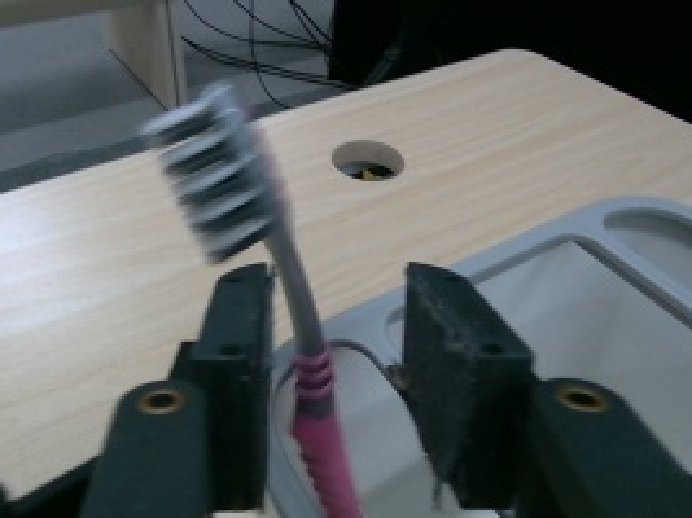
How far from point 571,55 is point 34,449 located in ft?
3.638

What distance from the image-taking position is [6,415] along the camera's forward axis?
0.724 feet

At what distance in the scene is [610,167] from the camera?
410mm

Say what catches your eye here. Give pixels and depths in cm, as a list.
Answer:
- toothbrush (299, 296): 9.2 cm

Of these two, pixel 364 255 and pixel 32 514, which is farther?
pixel 364 255

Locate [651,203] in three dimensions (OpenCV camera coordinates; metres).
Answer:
(0.090, -0.016, 0.176)

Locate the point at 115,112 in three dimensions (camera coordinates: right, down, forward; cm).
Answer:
(-68.6, -43.4, 161.8)

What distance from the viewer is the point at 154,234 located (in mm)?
312

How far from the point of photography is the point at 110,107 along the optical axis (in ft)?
5.377

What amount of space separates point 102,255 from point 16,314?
0.054 m

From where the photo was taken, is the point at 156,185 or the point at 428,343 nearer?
the point at 428,343

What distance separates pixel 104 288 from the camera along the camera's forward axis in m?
0.279

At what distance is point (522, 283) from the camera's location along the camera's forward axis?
16.8 centimetres

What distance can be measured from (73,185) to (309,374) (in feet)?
0.994

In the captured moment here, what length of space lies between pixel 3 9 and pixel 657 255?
58.30 inches

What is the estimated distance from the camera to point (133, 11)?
63.00 inches

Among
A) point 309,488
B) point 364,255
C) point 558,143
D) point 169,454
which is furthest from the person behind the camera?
point 558,143

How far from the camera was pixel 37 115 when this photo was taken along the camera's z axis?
5.144 feet
